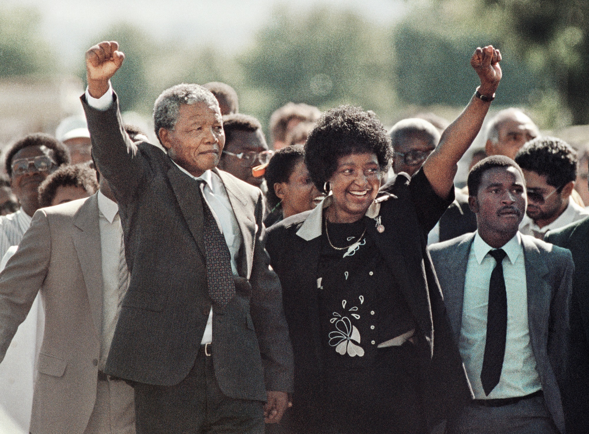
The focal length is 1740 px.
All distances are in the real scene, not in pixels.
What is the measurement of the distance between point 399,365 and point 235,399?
966 millimetres

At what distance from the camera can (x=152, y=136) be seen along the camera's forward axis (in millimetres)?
23984

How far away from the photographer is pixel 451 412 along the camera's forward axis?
869cm

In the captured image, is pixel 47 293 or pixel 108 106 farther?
pixel 47 293

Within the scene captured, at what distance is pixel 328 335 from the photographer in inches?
339

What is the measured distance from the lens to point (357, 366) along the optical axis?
8.50 metres

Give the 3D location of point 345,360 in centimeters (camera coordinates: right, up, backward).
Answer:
(25, -71, -855)

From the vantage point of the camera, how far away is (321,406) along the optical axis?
8.69 metres

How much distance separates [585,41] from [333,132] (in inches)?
1652

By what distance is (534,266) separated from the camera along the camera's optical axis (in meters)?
9.40

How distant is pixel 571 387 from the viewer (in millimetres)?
9273

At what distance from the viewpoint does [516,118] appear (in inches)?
585

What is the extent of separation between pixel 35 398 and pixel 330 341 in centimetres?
154

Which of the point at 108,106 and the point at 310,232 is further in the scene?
the point at 310,232

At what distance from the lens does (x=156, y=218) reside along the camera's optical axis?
26.0ft

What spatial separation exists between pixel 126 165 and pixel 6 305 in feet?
4.40

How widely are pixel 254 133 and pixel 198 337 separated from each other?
210 inches

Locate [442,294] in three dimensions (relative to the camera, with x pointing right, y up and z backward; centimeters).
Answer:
(80, -42, -944)

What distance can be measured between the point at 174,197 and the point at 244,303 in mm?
627

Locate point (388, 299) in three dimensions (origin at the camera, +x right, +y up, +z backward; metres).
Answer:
(0.46, -0.41, -8.59)
